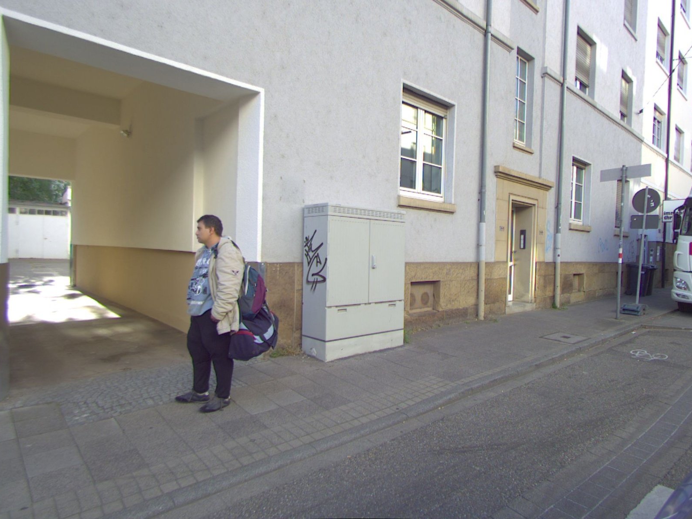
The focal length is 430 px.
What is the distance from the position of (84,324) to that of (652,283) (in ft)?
64.1

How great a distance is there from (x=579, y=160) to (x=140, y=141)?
36.0 feet

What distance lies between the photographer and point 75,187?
12705 mm

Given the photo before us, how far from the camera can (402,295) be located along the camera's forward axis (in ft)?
19.6

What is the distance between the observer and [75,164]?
12.7 m

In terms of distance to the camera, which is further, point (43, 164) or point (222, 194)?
point (43, 164)

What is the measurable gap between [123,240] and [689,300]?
13861mm

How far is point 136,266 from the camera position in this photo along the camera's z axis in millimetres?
8625

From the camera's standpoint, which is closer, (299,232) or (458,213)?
(299,232)

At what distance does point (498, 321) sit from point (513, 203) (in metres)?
3.39

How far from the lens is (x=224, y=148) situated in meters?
5.78

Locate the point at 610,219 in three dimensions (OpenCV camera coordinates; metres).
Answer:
(8.32, -1.21, 13.12)

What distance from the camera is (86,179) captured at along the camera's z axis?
38.1 feet

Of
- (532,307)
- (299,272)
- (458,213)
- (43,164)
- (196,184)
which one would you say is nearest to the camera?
(299,272)

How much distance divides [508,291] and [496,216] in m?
2.66

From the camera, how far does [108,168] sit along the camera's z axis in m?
9.88

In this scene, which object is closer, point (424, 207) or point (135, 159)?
point (424, 207)

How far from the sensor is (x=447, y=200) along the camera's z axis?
24.4 feet

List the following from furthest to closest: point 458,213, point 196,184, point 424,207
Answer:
point 458,213 > point 424,207 > point 196,184

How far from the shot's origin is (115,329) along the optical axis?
21.5ft

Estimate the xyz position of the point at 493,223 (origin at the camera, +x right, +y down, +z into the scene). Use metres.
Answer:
(2.99, -0.70, 8.57)

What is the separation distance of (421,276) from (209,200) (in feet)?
11.4

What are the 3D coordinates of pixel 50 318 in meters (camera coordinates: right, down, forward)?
(-4.93, 0.95, 7.41)
